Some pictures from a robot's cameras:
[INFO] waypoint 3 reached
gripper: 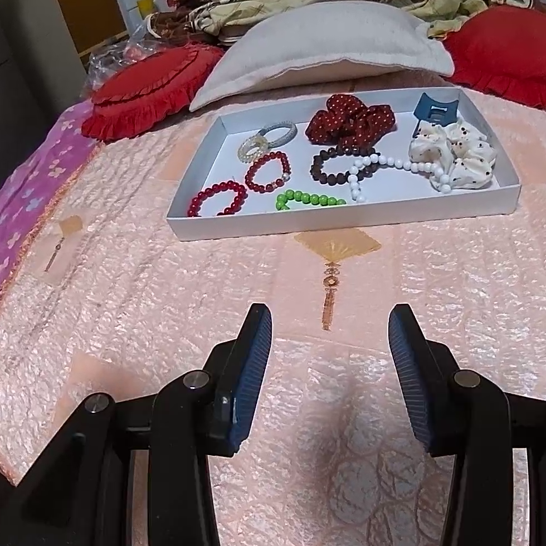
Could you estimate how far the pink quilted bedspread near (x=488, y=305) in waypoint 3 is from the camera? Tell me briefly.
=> Somewhere near 231mm.
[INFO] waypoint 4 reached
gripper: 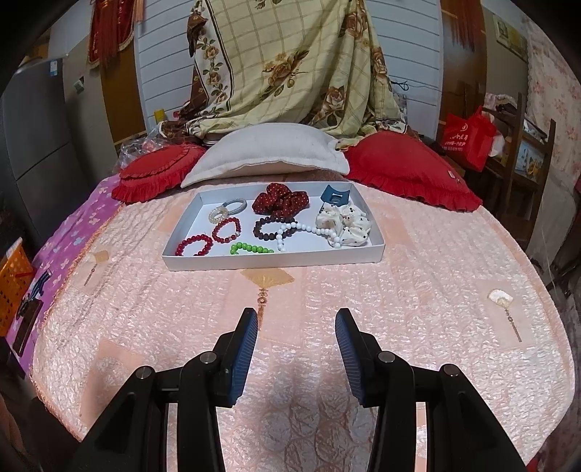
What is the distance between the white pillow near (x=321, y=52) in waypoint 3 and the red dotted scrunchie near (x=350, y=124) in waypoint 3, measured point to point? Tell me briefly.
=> Approximately 166mm.
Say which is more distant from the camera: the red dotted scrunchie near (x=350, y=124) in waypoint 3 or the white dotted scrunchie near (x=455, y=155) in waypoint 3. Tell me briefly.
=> The red dotted scrunchie is further.
